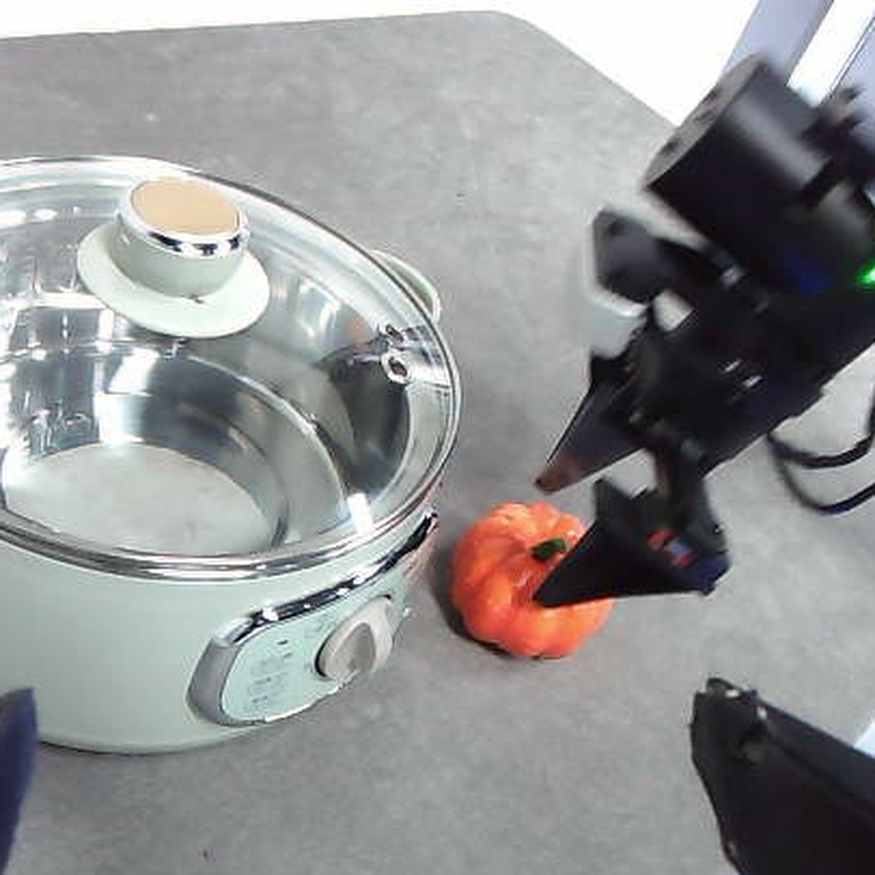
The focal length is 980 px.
Look at the pot located at [117, 582]: is the pumpkin located at [522, 582] to its left or its right in the photo?
=> right
The pot located at [117, 582] is the target. Does the pumpkin located at [522, 582] need to go farther from the camera or closer to it to reach it? Answer with one word.
=> closer
